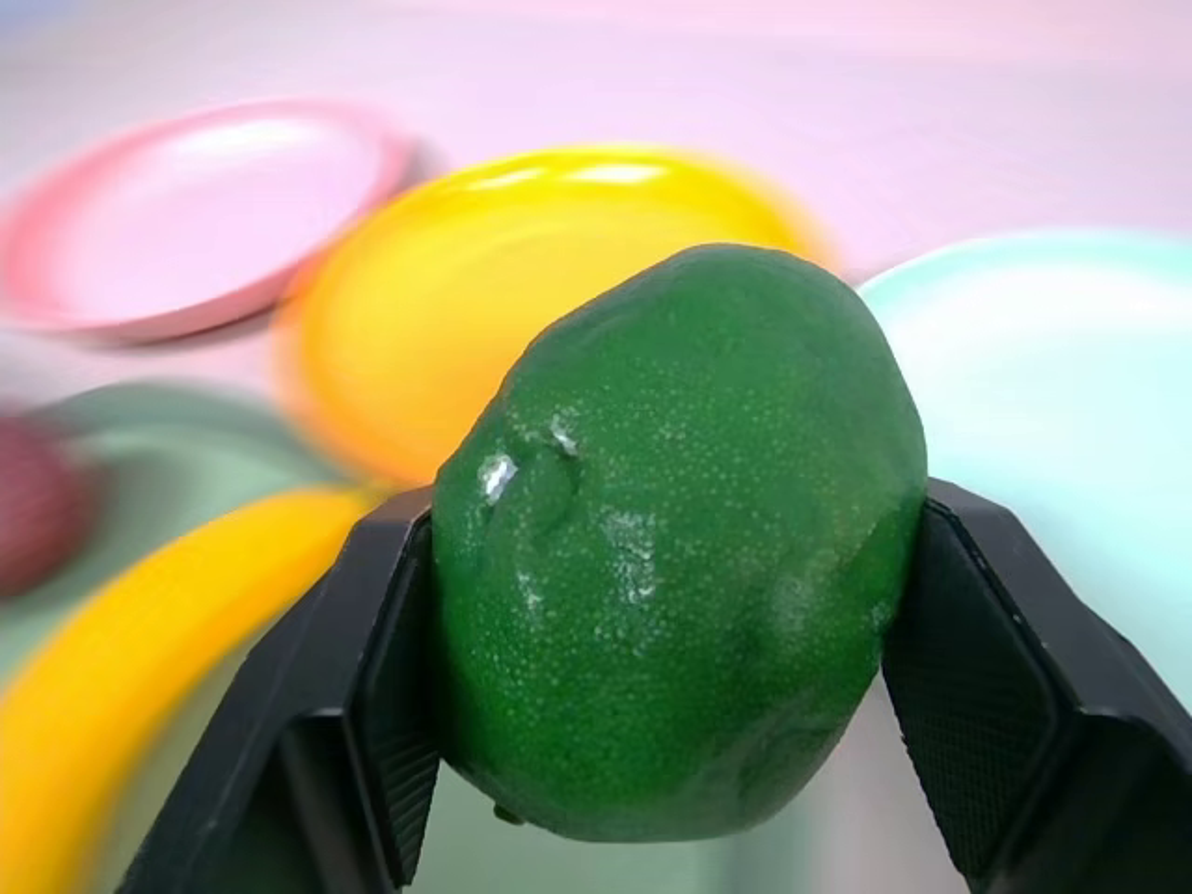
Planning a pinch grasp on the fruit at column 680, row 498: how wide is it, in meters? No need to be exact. I'd say 0.05 m.
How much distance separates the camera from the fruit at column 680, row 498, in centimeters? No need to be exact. The depth is 7 cm.
